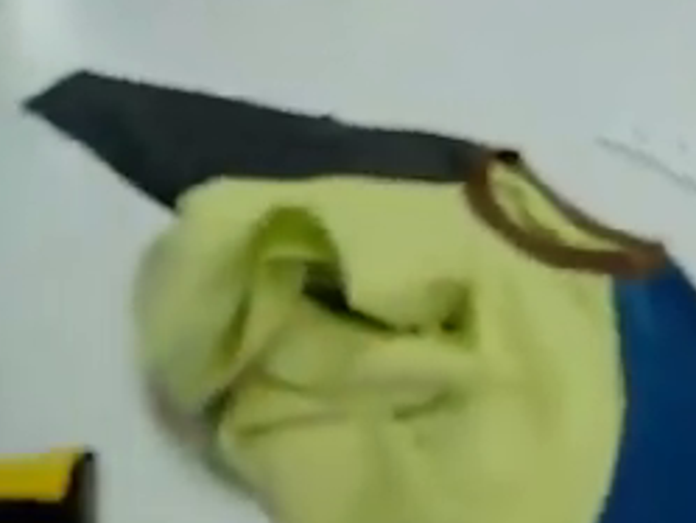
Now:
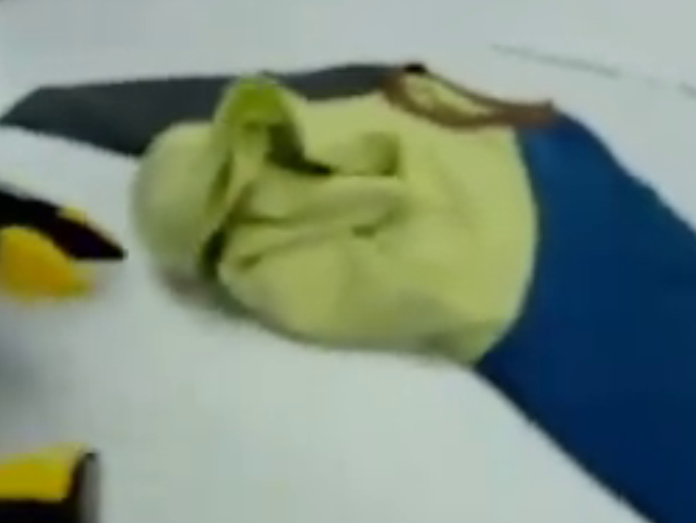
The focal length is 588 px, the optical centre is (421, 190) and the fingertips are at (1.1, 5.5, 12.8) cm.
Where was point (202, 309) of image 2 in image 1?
[197, 463]
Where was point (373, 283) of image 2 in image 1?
[403, 497]
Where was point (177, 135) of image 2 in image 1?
[210, 204]
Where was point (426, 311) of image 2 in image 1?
out of view
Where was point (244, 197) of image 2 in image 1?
[261, 352]
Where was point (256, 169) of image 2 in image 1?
[283, 313]
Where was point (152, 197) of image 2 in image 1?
[155, 306]
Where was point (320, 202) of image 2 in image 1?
[356, 374]
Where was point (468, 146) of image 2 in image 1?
[556, 290]
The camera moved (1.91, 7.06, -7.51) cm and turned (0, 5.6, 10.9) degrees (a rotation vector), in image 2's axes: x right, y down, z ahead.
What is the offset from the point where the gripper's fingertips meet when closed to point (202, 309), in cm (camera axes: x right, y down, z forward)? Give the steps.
In image 1: (197, 463)
Lens distortion: too large to triangulate
Depth ≈ 28.6 cm
Right of the camera ≈ -11.4 cm
Down from the camera ≈ 6.1 cm
From the fingertips = (right, down, depth) - fingertips = (-11.4, 6.1, 28.6) - (1.1, 5.5, 12.8) = (-12.5, 0.6, 15.8) cm
Between the fingers? no
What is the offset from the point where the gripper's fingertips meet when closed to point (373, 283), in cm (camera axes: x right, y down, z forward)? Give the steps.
In image 1: (403, 497)
Lens distortion: too large to triangulate
Depth ≈ 26.6 cm
Right of the camera = (x - centre x) * depth / focal length = (373 - 421) * 26.6 / 588 = -2.2 cm
Down from the camera = (y - centre y) * depth / focal length = (283 - 190) * 26.6 / 588 = 4.2 cm
From the fingertips = (right, down, depth) - fingertips = (-2.2, 4.2, 26.6) - (1.1, 5.5, 12.8) = (-3.3, -1.3, 13.8) cm
Between the fingers? no
